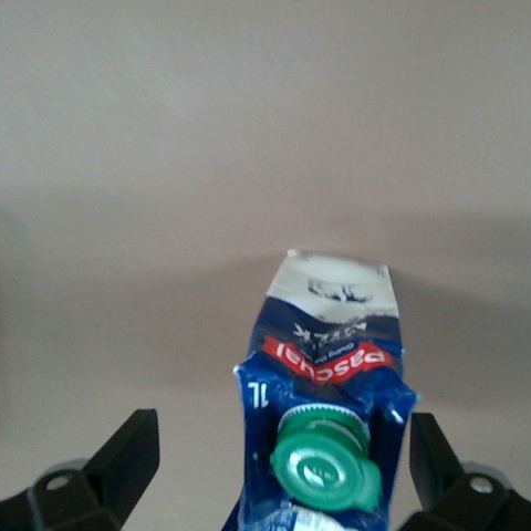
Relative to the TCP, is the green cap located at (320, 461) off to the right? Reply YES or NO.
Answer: YES.
